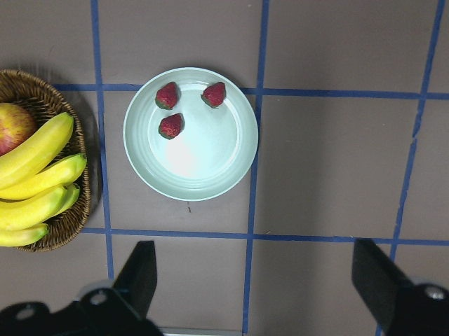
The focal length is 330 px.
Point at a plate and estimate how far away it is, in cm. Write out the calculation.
Position in the image: (204, 161)
Edges: (123, 134), (258, 134)
Size in pixels = 258 - 123 = 135 px
Physical size: about 19.5 cm
Depth = focal length * physical size / size in pixels = 330 * 19.5 / 135 = 47.7 cm
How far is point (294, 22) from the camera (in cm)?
45.2
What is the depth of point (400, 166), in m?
0.502
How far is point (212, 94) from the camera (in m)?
0.449
